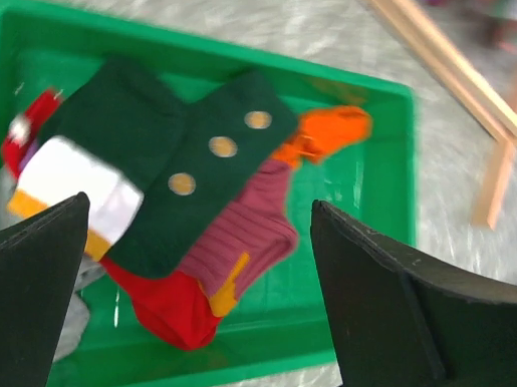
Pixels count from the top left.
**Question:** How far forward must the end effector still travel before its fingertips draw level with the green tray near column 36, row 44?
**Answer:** about 156 mm

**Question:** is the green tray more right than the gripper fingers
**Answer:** no

